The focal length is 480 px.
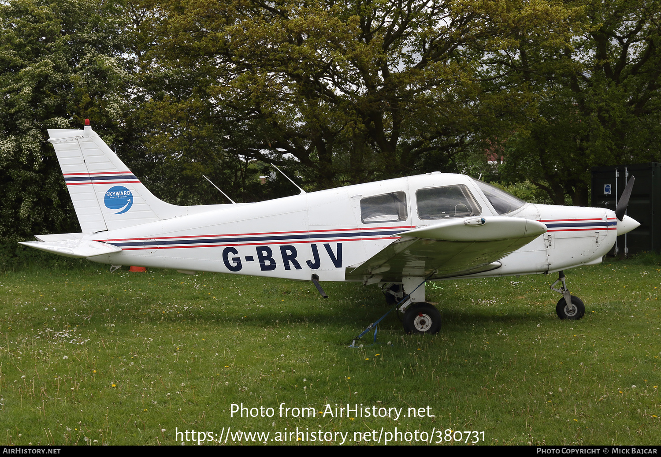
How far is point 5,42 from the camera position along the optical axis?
13227mm

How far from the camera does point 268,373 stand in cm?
503

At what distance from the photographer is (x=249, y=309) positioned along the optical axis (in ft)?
27.6

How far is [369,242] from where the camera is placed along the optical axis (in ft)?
22.3

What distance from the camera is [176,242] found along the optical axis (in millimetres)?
7156

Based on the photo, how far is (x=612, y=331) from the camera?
21.4 ft

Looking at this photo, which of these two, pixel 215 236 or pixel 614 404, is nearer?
pixel 614 404

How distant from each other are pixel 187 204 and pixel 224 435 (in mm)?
11716

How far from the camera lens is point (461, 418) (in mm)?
3965

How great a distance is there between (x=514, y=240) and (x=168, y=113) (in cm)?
1051

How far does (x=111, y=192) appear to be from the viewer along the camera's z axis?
7520 millimetres

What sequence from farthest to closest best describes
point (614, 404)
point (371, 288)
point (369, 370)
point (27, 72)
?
point (27, 72)
point (371, 288)
point (369, 370)
point (614, 404)

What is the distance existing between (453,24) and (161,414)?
1314 centimetres

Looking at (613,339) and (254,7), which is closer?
(613,339)

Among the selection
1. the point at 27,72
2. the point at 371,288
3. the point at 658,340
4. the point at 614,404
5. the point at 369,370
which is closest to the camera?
the point at 614,404

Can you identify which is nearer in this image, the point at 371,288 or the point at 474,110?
the point at 371,288

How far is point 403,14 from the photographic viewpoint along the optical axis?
14391mm

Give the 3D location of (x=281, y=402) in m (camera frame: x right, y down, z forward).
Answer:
(-0.44, 1.56, 4.30)

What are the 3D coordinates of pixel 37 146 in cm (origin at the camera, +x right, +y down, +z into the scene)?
(-739, -206, 1216)

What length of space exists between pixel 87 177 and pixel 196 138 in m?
6.25

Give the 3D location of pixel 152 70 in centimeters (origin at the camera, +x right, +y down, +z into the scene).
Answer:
(-525, -466, 1417)

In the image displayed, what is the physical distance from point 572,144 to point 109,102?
13837 millimetres

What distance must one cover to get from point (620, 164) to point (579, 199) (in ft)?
6.07
